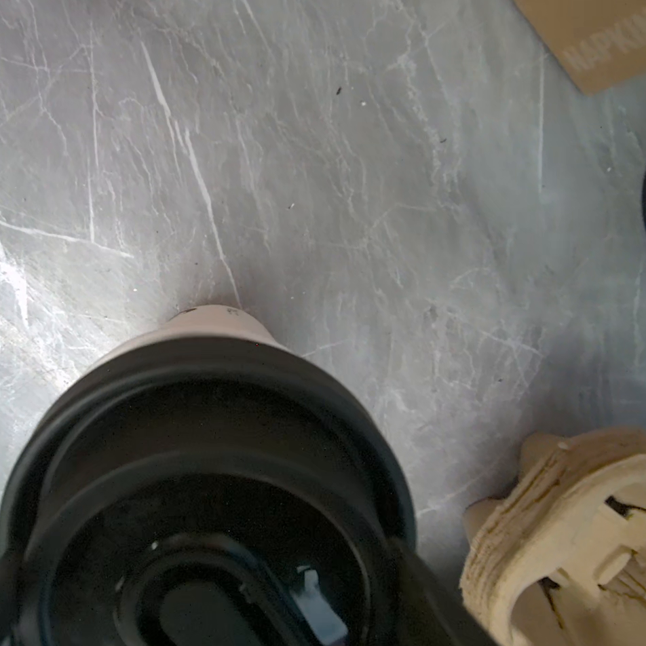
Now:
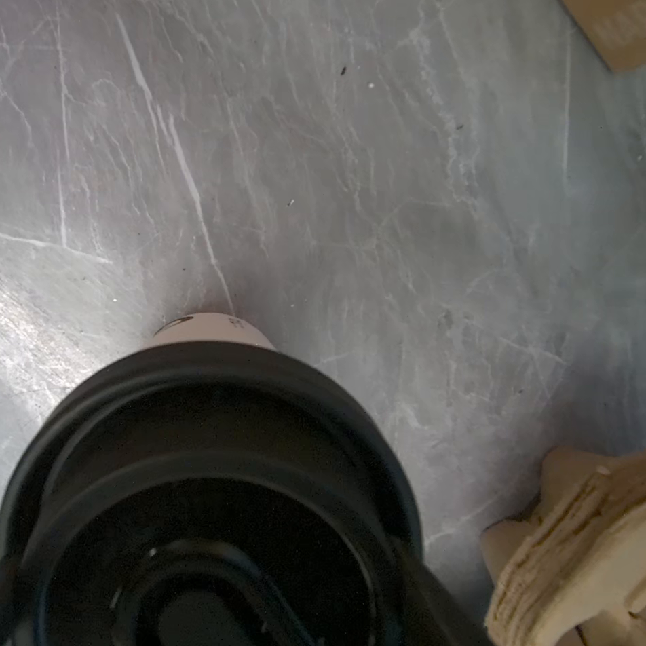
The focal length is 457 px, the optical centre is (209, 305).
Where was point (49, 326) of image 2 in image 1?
[77, 312]
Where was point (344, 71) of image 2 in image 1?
[339, 91]
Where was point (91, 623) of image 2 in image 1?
moved
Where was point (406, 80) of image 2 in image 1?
[395, 99]
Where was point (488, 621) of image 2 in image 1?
[463, 582]
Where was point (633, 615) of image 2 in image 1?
[602, 587]
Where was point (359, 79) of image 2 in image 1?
[353, 98]
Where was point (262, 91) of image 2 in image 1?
[267, 108]
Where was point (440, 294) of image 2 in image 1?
[425, 290]
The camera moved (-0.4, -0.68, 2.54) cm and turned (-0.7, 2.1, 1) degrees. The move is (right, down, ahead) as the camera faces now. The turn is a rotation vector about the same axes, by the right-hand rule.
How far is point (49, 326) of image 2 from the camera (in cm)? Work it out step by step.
Same point in image 1: (77, 312)
Lens distortion: small
Corrected for the turn = (77, 312) rotated by (0.7, -2.1, -1) degrees = (59, 309)
Disparity in y = 309 - 326 = -17 px
Pixels from centre = 309 - 305 = 4 px
Depth = (focal length · move down - pixels from centre · move ahead) / disparity = (457 · (-0.68) - 4 · 2.54) / (-17) = (-310.76 - 10.16) / (-17) = -320.92 / (-17) = 18.9 cm
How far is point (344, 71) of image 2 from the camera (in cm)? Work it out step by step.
Same point in image 1: (339, 91)
Lens distortion: small, but non-square pixels can throw off triangulation
Depth ≈ 17.7 cm
